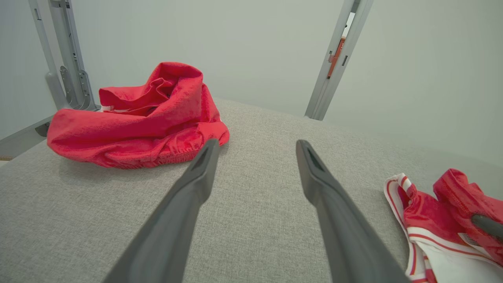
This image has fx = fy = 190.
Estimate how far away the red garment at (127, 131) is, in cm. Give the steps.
Physical span ≈ 19.5 cm
Endpoints: (67, 157), (210, 96)
Span in pixels = sqrt((210 - 67)^2 + (157 - 96)^2) = 155 px
Depth = focal length * physical span / span in pixels = 190 * 19.5 / 155 = 23.9 cm
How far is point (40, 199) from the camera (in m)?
0.198
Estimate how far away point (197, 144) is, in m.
0.261
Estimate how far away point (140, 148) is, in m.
0.231
